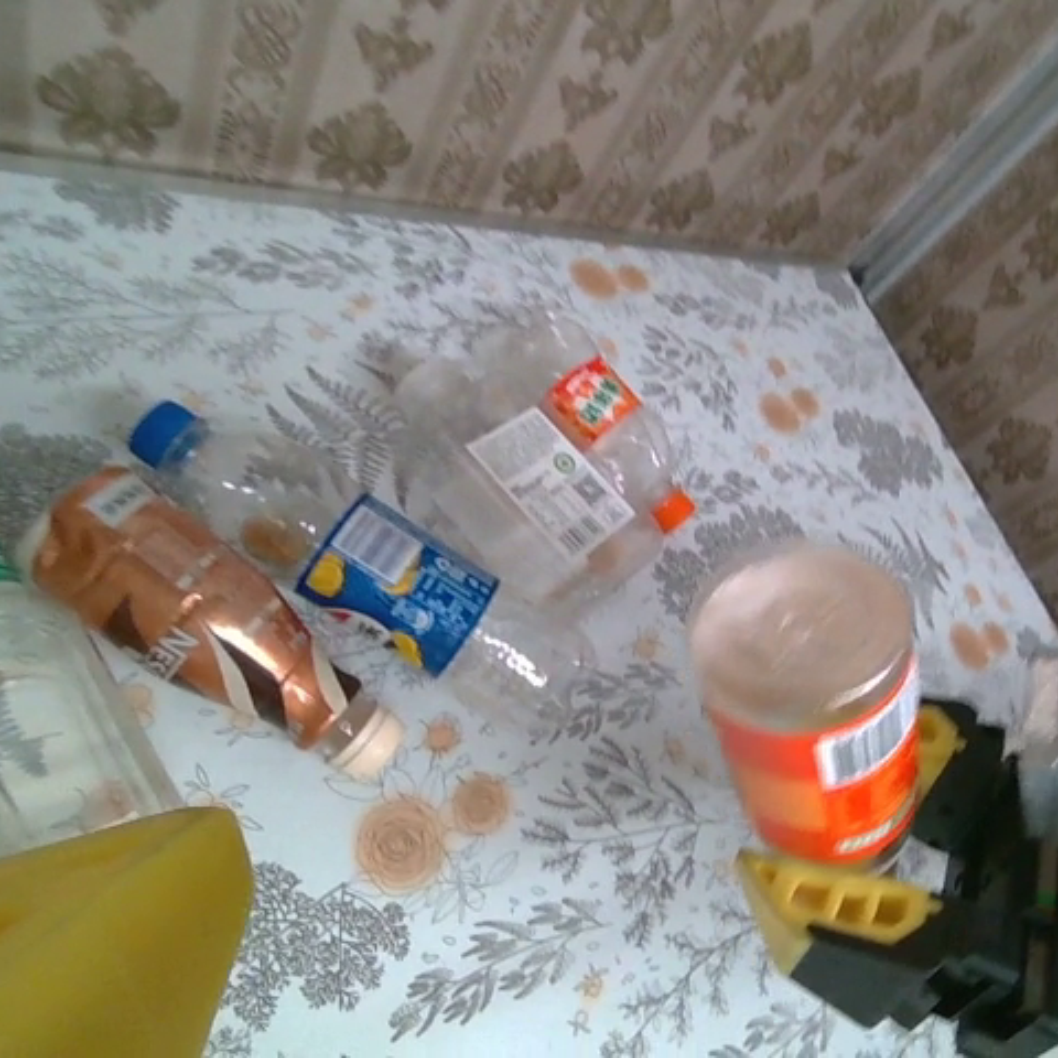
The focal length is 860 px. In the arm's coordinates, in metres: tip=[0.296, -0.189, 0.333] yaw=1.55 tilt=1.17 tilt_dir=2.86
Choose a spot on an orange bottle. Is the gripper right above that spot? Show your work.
Orange bottle: at (810, 717)
Going straight down, the gripper lands: below the picture
Error right in the picture ≈ 0.078 m
Error up in the picture ≈ 0.060 m
Picture right, in the arm's axes = (cos(yaw), sin(yaw)) = (cos(1.55), sin(1.55)) = (0.021, 1.000)
Picture up, in the arm's axes = (-sin(yaw), cos(yaw)) = (-1.000, 0.021)
Move = error right × picture right + error up × picture up = 0.078 × (0.021, 1.000) + 0.060 × (-1.000, 0.021) = (-0.058, 0.079) m
New position = tip + move = (0.296, -0.189) + (-0.058, 0.079) = (0.238, -0.110) m
Length of the move = √((-0.058)² + 0.079²) = 0.098 m
Lined up (within 0.02 m)? 0.098 ≥ 0.02, so no
